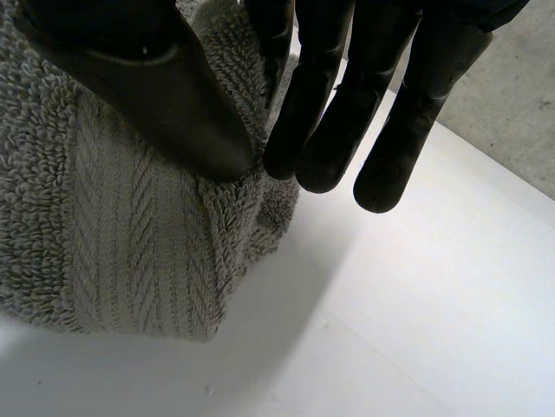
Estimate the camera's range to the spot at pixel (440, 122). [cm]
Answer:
About 59.8 cm
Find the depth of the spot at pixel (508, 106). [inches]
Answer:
About 21.4 in
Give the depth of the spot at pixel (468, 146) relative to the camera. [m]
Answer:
About 0.551 m
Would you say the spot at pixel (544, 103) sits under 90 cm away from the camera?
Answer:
Yes
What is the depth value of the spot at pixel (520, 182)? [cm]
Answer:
About 54.7 cm
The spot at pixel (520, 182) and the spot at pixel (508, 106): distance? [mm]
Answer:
About 123 mm
